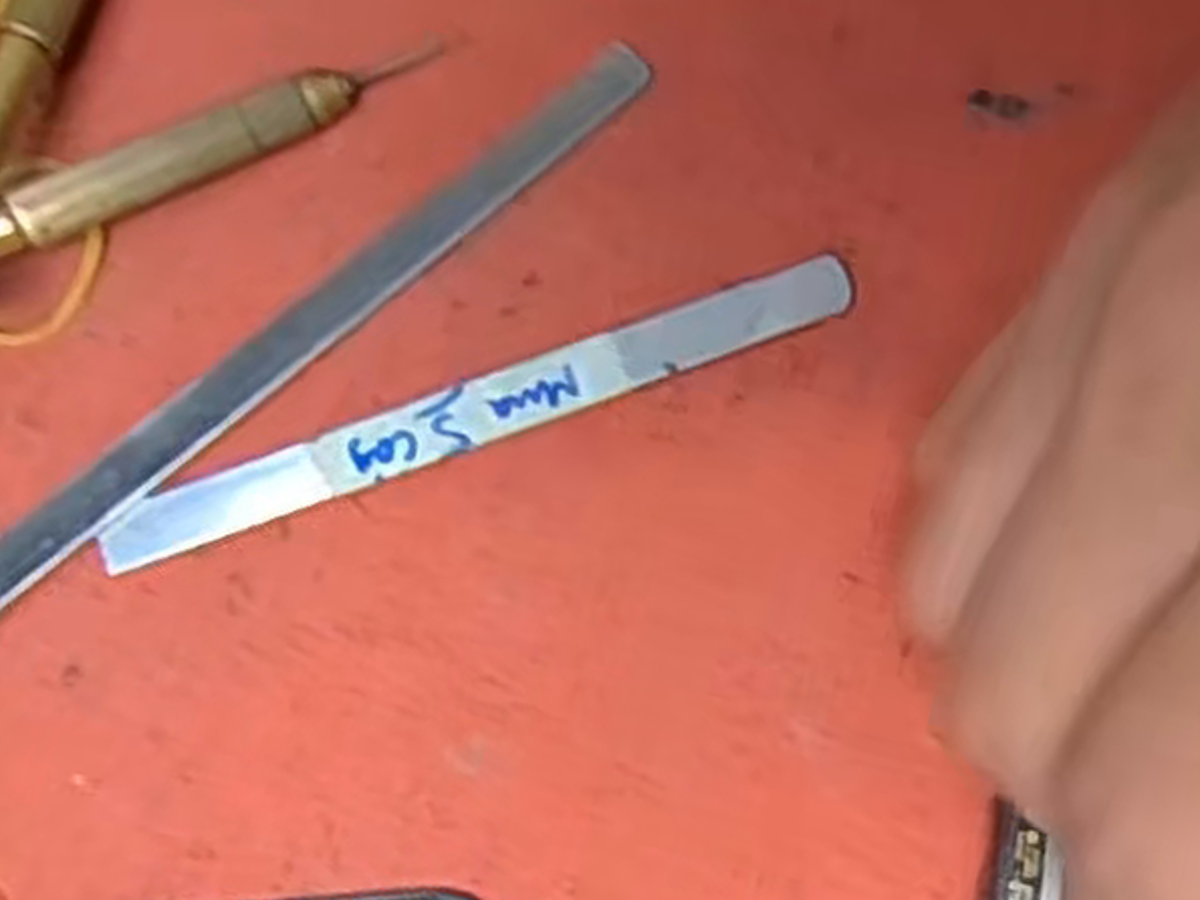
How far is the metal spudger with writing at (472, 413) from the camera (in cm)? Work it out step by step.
Edge pixels: (98, 551), (852, 280)
True size ≈ 11.6 cm
Apparent size = sqrt((852 - 98)^2 + (551 - 280)^2) = 801 px
Focal length ≈ 1530 px
Distance = focal length * true size / apparent size = 1530 * 11.6 / 801 = 22.2 cm
